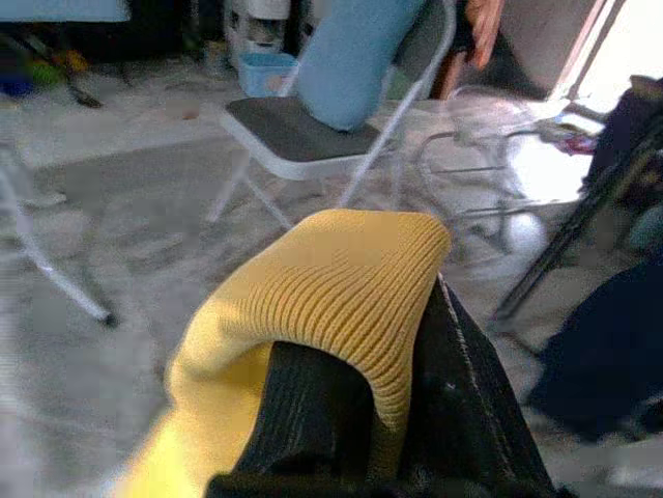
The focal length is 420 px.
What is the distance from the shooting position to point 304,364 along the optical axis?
61mm

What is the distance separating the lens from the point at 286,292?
0.211 ft

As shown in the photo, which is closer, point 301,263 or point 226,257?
point 301,263

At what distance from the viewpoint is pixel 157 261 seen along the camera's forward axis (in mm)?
1156

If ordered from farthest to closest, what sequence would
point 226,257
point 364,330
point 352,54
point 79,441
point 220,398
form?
1. point 226,257
2. point 352,54
3. point 79,441
4. point 220,398
5. point 364,330

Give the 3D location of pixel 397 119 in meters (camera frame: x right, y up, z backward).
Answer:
(0.147, 0.273, -0.932)

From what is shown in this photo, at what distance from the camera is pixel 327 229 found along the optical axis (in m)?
0.086

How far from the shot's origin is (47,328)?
958mm

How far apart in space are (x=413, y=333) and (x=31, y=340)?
111.3cm

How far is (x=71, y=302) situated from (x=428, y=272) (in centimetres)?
114.9

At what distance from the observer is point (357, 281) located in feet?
0.217

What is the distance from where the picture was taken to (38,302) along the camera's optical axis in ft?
3.312

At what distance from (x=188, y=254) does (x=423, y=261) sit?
3.903 feet

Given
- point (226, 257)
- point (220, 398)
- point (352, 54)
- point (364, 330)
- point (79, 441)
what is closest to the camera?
point (364, 330)

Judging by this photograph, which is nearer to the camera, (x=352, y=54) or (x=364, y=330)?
(x=364, y=330)

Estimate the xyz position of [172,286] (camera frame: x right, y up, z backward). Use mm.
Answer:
(-409, -111, -1096)

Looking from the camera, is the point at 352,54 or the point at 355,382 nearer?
the point at 355,382

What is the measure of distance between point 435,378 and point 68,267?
125.7 cm

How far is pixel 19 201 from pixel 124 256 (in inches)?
11.70

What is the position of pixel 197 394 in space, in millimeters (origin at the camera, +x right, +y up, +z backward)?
(-29, -33, -91)

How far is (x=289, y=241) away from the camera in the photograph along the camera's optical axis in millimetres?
87

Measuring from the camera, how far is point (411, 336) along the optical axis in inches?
2.53

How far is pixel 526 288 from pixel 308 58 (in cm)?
80.5
